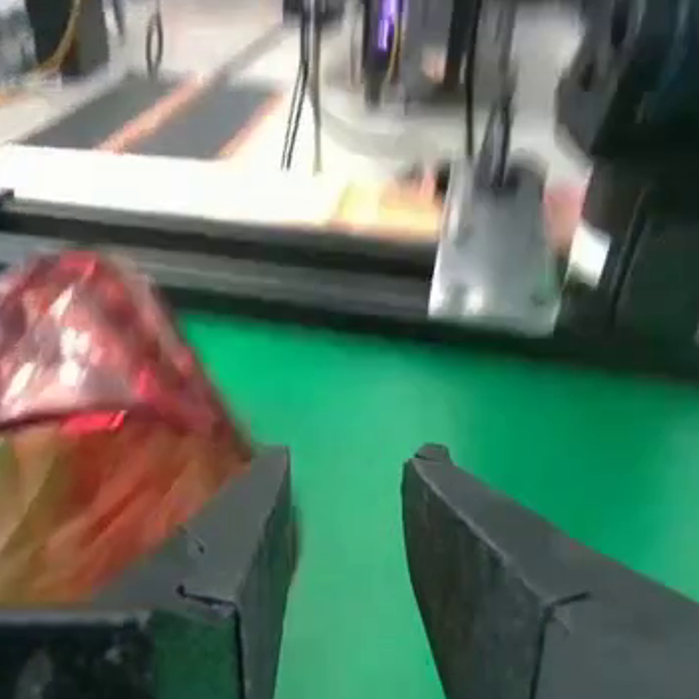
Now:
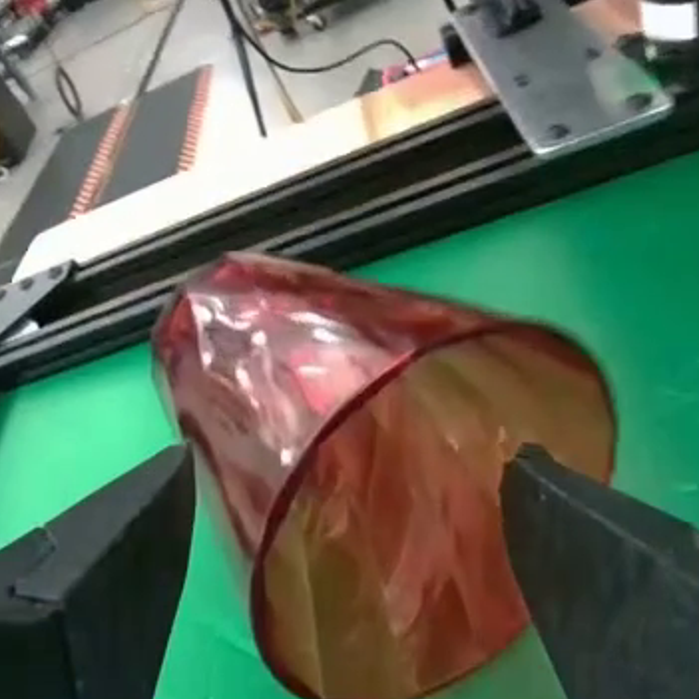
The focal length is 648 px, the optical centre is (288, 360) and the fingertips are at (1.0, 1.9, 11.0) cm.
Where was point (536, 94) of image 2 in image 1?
[467, 250]
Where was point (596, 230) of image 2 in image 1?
[463, 393]
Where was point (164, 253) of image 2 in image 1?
[97, 228]
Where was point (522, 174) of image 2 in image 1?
[416, 313]
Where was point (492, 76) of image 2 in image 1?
[446, 216]
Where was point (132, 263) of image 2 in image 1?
[62, 222]
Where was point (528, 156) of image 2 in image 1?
[427, 301]
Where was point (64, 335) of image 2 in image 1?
out of view
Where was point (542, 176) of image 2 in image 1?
[432, 323]
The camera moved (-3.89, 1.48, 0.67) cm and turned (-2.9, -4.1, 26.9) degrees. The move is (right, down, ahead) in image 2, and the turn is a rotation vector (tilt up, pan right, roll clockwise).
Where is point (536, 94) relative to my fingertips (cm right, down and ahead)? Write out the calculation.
Same point in image 1: (467, 250)
Lens distortion: small
With the camera's turn undone = (467, 250) rotated by (2.9, 4.1, -26.9) degrees = (439, 132)
Disparity in x = 439 - 536 = -97 px
Pixels from centre = 439 - 288 = 151 px
Depth = (focal length * move right - pixels from centre * move ahead) / disparity = (648 * (-3.89) - 151 * 0.67) / (-97) = (-2520.72 - 101.17) / (-97) = -2621.89 / (-97) = 27.0 cm
Right of the camera = (x - centre x) * depth / focal length = (536 - 288) * 27.0 / 648 = 10.3 cm
Down from the camera = (y - centre y) * depth / focal length = (94 - 360) * 27.0 / 648 = -11.1 cm
Offset = (right, down, depth) - fingertips = (10.3, -11.1, 27.0) - (1.0, 1.9, 11.0) = (9.3, -13.0, 16.0) cm
Between the fingers? no
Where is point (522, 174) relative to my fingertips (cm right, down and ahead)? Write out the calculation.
Same point in image 1: (416, 313)
Lens distortion: small
With the camera's turn undone = (416, 313) rotated by (2.9, 4.1, -26.9) degrees = (421, 215)
Disparity in x = 421 - 522 = -101 px
Pixels from centre = 421 - 288 = 133 px
Depth = (focal length * move right - pixels from centre * move ahead) / disparity = (648 * (-3.89) - 133 * 0.67) / (-101) = (-2520.72 - 89.11) / (-101) = -2609.83 / (-101) = 25.8 cm
Right of the camera = (x - centre x) * depth / focal length = (522 - 288) * 25.8 / 648 = 9.3 cm
Down from the camera = (y - centre y) * depth / focal length = (174 - 360) * 25.8 / 648 = -7.4 cm
Offset = (right, down, depth) - fingertips = (9.3, -7.4, 25.8) - (1.0, 1.9, 11.0) = (8.3, -9.3, 14.8) cm
Between the fingers? no
